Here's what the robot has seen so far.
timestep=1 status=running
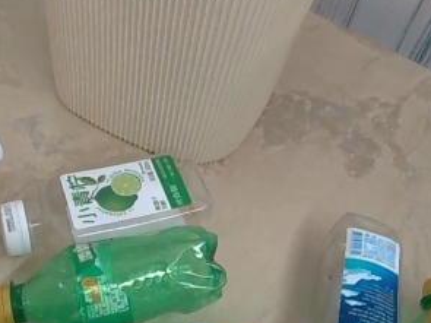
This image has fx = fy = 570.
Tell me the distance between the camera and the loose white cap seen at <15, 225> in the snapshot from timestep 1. About 40.1 cm.
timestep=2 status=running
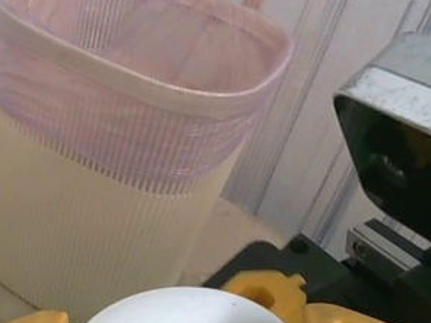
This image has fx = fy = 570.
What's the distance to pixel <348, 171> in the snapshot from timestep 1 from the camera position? About 55.3 cm.
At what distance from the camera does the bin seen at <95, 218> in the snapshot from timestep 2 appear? About 48.6 cm.
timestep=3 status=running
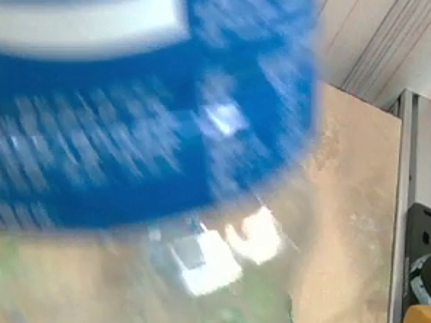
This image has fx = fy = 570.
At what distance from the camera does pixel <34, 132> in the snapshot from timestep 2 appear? About 45.8 cm.
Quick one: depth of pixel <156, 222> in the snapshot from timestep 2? About 48.9 cm.
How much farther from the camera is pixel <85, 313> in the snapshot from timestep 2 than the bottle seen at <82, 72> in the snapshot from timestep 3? 50.2 cm.
